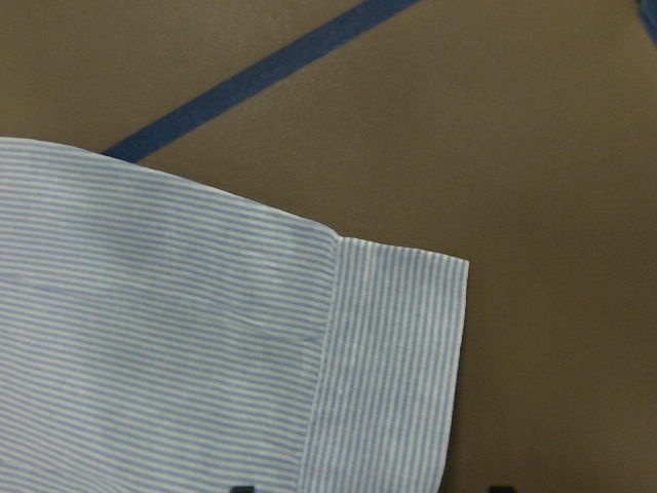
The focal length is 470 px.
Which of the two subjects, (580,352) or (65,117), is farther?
(65,117)

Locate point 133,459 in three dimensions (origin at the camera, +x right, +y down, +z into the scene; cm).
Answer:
(-6.9, 7.6, 16.8)

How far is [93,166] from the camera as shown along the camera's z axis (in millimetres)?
174

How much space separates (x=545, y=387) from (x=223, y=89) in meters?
0.152

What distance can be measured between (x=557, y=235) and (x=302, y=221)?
8.6 cm

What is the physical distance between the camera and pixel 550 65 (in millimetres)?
161

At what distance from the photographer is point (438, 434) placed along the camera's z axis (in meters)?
0.150

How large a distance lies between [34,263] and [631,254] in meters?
0.210

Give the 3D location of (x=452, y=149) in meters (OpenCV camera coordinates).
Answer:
(0.042, -0.033, 0.163)

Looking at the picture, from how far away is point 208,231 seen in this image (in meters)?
0.169

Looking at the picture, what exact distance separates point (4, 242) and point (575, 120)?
210 mm

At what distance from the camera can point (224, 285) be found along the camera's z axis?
16.8 centimetres

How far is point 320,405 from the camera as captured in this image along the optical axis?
161 millimetres

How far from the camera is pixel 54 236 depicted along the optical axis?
17.6 centimetres

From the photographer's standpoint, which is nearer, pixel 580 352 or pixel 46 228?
pixel 580 352

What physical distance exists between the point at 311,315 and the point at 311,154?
0.186ft

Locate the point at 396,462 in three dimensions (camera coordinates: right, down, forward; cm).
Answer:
(2.1, 6.8, 14.9)

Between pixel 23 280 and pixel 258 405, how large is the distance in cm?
10.0

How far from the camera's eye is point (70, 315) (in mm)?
174

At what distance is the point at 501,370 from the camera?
6.24 inches
